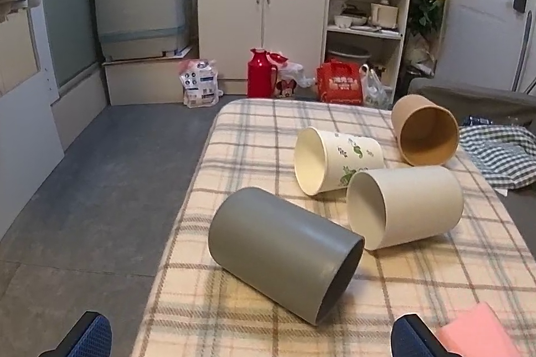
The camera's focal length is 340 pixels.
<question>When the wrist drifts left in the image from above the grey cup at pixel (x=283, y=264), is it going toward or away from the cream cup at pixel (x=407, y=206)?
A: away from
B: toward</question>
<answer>A</answer>
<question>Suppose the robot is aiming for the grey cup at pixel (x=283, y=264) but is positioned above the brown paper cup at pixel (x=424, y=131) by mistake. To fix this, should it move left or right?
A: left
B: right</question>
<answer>A</answer>
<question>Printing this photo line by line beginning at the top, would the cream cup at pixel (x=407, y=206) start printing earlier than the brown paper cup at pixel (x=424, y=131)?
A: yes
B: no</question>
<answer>B</answer>
